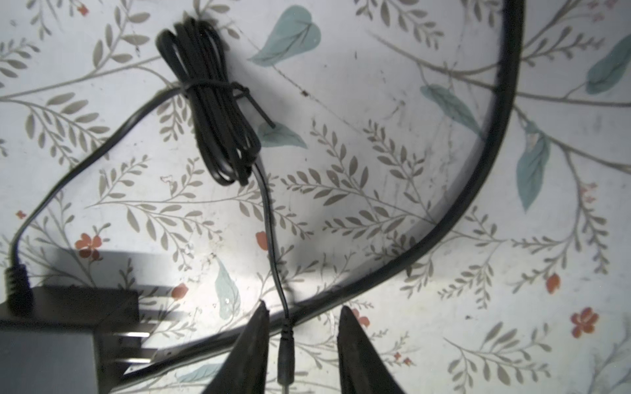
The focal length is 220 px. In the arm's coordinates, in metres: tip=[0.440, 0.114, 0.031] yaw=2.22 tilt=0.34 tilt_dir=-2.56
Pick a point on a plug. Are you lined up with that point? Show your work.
Plug: at (285, 358)
Where the gripper would land: (300, 290)
Error right in the image ~ -0.008 m
Error up in the image ~ -0.022 m
Image right, in the arm's axes = (cos(yaw), sin(yaw)) = (cos(2.22), sin(2.22)) = (-0.605, 0.797)
Image up, in the arm's axes = (-sin(yaw), cos(yaw)) = (-0.797, -0.605)
Move = error right * image right + error up * image up = -0.008 * (-0.605, 0.797) + (-0.022) * (-0.797, -0.605) = (0.022, 0.007) m
Goal = tip + move = (0.440, 0.114) + (0.022, 0.007) = (0.462, 0.121) m
Distance to move = sqrt(0.022**2 + 0.007**2) = 0.023 m
Lined up (within 0.02 m)? 0.023 >= 0.02, so no
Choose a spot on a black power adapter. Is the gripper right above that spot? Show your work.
Black power adapter: at (58, 340)
Where the gripper would land: (300, 290)
Error right in the image ~ -0.097 m
Error up in the image ~ -0.004 m
Image right, in the arm's axes = (cos(yaw), sin(yaw)) = (cos(2.22), sin(2.22)) = (-0.605, 0.797)
Image up, in the arm's axes = (-sin(yaw), cos(yaw)) = (-0.797, -0.605)
Move = error right * image right + error up * image up = -0.097 * (-0.605, 0.797) + (-0.004) * (-0.797, -0.605) = (0.062, -0.075) m
Goal = tip + move = (0.440, 0.114) + (0.062, -0.075) = (0.502, 0.039) m
Distance to move = sqrt(0.062**2 + (-0.075)**2) = 0.097 m
Lined up (within 0.02 m)? 0.097 >= 0.02, so no
